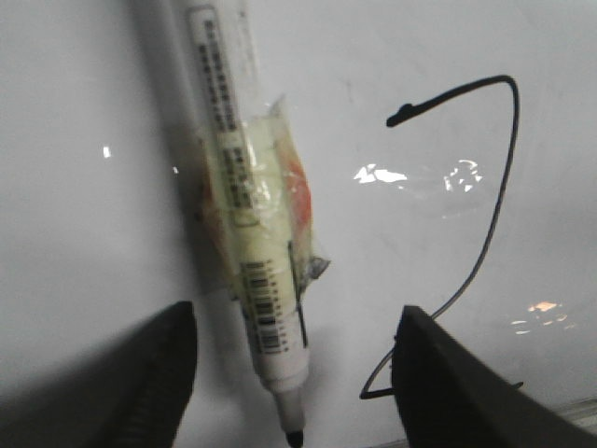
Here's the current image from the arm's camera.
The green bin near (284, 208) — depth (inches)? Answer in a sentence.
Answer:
No green bin in view, so I can't say.
depth from camera for the surface at (182, 206)
I need it in inches. Tell me briefly.
Answer:
4.5 inches, roughly.
For this photo, is the surface at (438, 147) or the white marker near (247, 216) closer to the camera? Answer in a sentence.
Answer:
It's the white marker near (247, 216).
